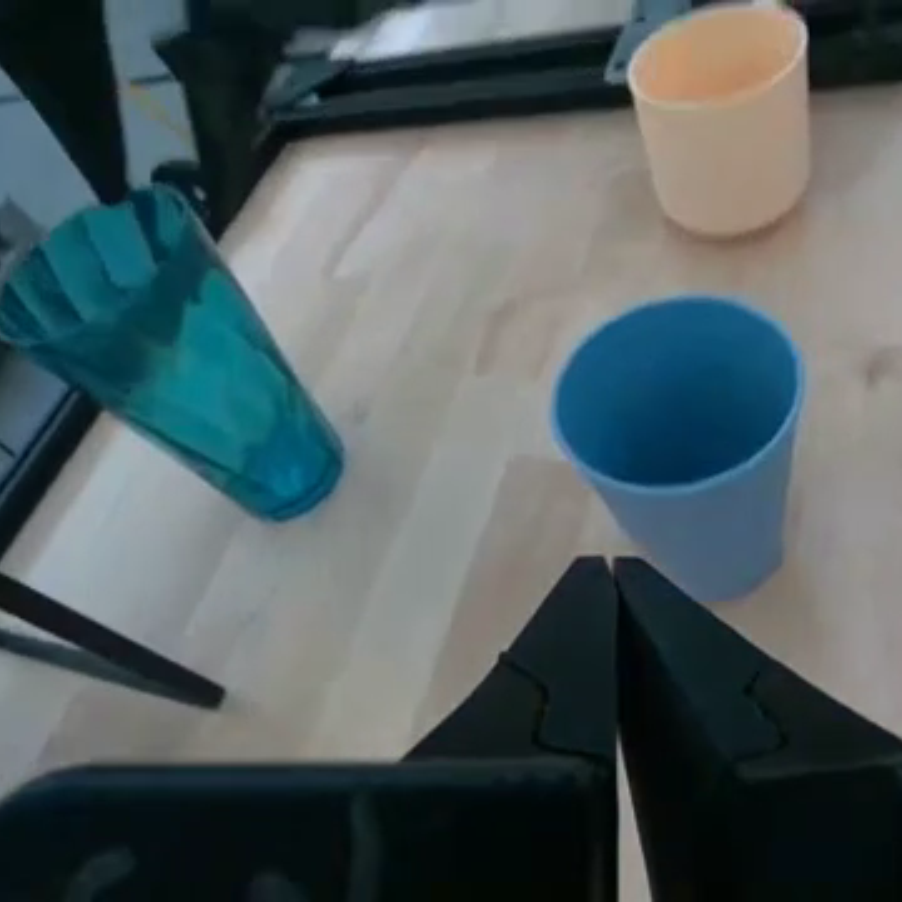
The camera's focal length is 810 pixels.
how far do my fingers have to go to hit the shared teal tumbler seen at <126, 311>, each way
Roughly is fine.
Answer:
left: 17 cm, then up: 0 cm, then forward: 21 cm
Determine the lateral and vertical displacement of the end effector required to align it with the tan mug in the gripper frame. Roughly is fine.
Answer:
right: 8 cm, then up: 10 cm
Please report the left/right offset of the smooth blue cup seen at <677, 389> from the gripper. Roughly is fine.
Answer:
right: 4 cm
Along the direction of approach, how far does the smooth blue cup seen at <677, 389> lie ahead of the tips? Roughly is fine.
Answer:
20 cm
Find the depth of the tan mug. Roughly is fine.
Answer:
43 cm
